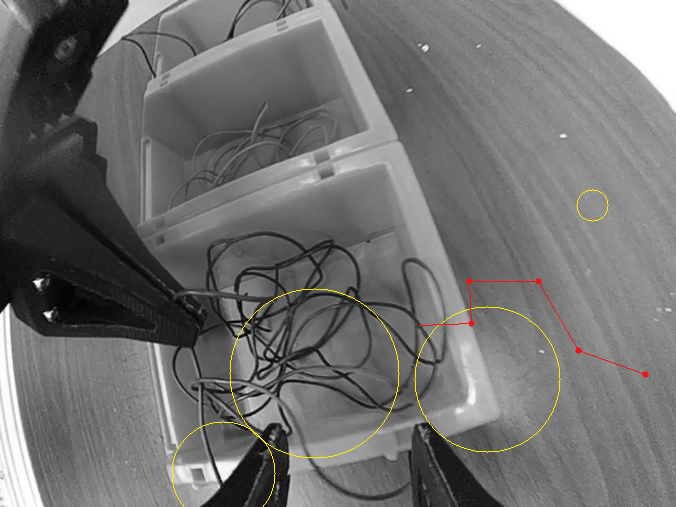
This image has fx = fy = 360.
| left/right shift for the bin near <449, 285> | Right by 1.5 in |
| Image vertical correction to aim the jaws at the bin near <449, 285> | Up |
